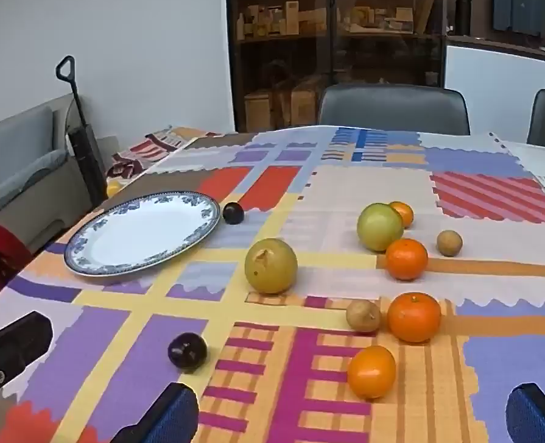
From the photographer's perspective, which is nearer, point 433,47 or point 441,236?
point 441,236

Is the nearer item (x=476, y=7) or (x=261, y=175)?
(x=261, y=175)

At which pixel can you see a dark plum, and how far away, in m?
[186, 351], 0.259 m

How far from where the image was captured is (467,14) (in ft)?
4.038

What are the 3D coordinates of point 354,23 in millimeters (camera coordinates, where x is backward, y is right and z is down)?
(-1325, 279, -797)

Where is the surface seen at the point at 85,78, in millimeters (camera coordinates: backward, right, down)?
(-1984, -1174, -890)

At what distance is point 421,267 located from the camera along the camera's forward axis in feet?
1.036

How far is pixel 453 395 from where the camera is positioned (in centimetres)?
21.0

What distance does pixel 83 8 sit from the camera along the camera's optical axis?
1.788 metres

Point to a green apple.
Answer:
(380, 226)

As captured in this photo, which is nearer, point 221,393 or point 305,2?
point 221,393

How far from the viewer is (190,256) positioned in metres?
0.419

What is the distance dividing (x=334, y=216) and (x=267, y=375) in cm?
25.1

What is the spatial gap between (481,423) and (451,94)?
0.841 metres

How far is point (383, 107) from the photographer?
0.867 meters

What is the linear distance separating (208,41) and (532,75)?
4.809 ft

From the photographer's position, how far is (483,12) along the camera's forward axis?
1.316m

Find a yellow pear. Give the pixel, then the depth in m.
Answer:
[271, 267], 0.318 m

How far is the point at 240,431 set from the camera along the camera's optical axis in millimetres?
215

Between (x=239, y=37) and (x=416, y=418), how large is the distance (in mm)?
1541
